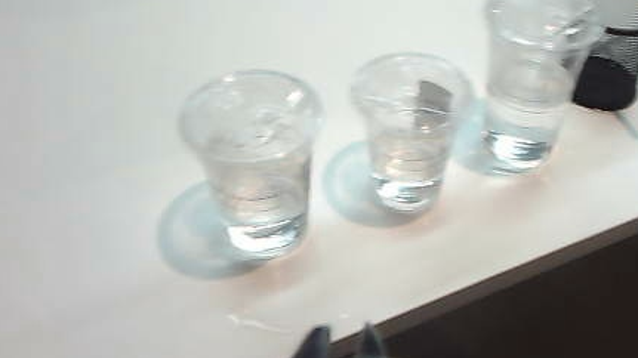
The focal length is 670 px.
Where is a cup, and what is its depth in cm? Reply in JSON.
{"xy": [252, 123], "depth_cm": 45.8}
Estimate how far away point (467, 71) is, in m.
0.711
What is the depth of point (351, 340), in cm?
47.4
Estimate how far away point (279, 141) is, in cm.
44.8
